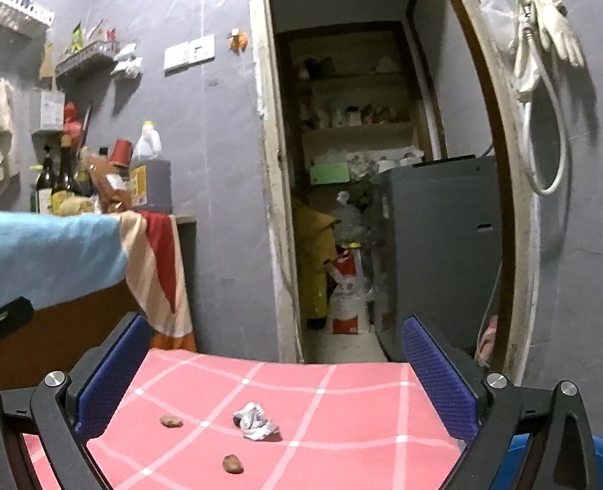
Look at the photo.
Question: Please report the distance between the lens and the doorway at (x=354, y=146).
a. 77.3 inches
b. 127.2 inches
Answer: a. 77.3 inches

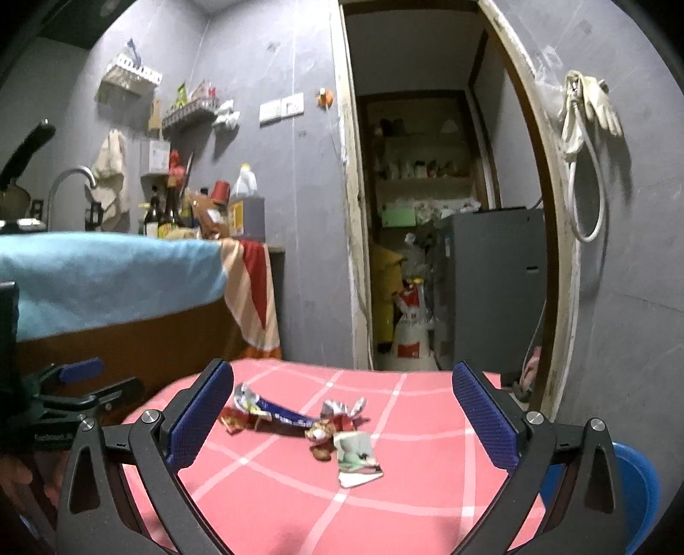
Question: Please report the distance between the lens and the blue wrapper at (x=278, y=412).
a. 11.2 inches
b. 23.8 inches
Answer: a. 11.2 inches

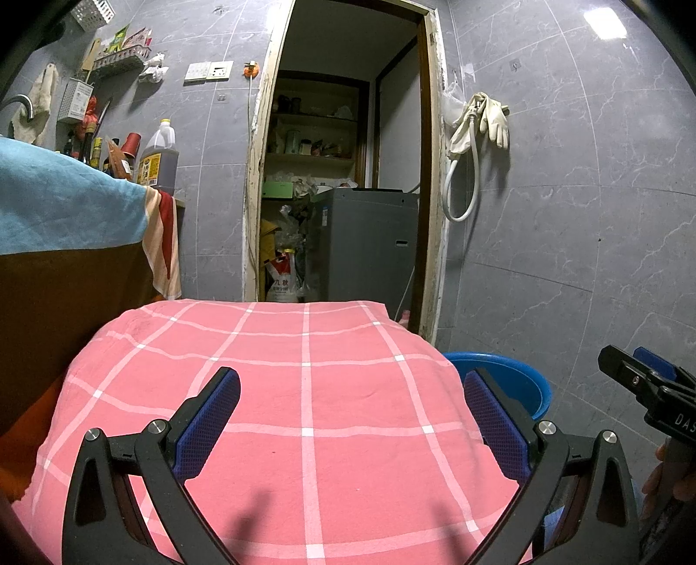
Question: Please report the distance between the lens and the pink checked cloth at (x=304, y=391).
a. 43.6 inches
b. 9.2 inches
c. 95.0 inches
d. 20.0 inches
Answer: b. 9.2 inches

